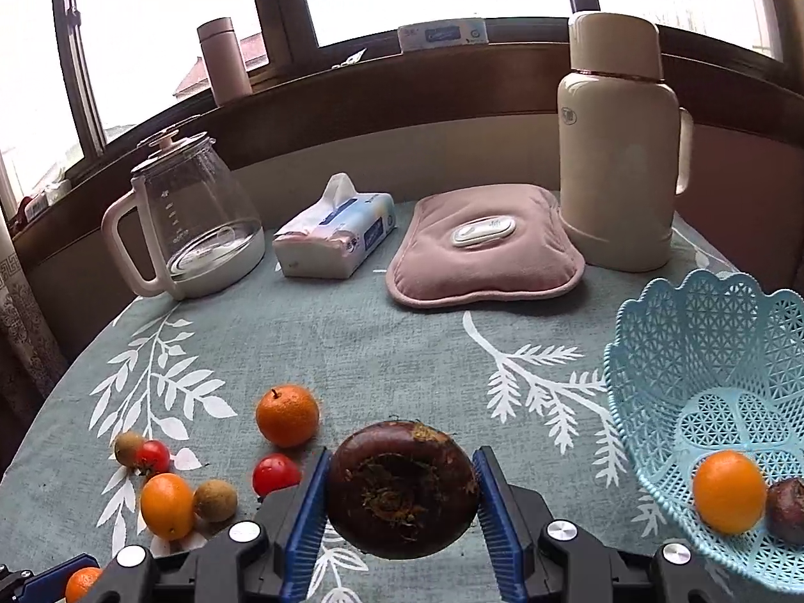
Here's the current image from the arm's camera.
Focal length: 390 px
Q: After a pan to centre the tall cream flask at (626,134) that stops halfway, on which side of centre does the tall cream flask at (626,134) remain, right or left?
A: Right.
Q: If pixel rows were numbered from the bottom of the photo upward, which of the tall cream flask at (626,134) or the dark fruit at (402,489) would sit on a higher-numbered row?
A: The tall cream flask.
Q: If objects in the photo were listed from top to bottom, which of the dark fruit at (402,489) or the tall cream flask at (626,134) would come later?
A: The dark fruit.
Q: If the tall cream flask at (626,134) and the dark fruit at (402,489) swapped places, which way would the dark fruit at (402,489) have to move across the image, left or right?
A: Right.
